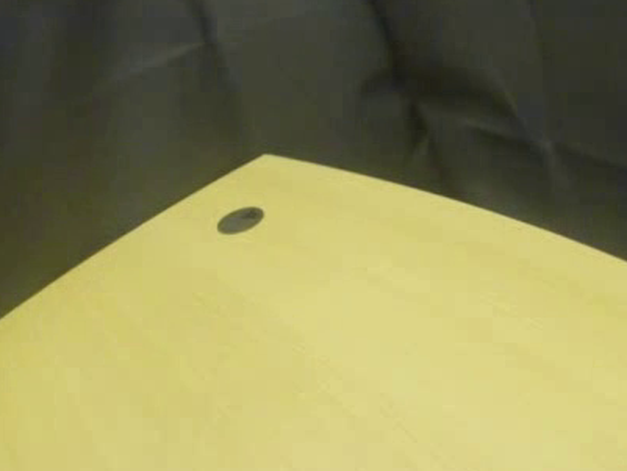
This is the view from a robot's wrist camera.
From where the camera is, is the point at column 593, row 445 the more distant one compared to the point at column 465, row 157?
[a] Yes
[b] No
[b] No
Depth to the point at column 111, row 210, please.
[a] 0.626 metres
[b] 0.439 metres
[a] 0.626 metres
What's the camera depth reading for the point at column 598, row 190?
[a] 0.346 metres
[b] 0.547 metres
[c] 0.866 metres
[b] 0.547 metres
